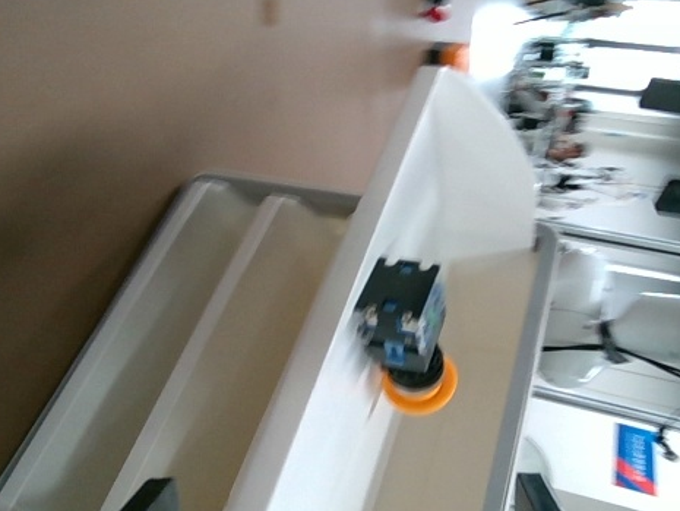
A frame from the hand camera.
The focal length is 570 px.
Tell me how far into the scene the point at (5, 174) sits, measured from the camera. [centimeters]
around 31.8 cm
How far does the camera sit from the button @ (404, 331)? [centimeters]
around 26.7 cm
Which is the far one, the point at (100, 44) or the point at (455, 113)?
the point at (100, 44)
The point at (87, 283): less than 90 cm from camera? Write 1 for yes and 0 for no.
1
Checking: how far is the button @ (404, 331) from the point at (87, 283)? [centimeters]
around 22.8 cm
